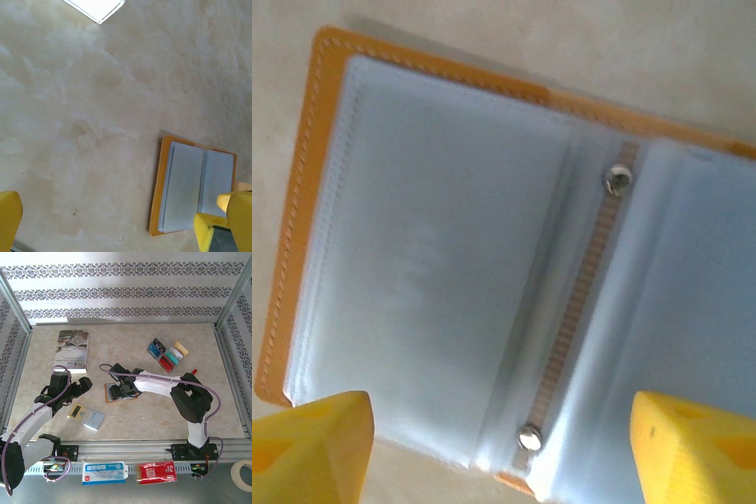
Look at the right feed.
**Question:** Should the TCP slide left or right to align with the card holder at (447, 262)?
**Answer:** Left

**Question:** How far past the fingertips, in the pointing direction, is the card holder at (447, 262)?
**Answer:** 0.9 inches

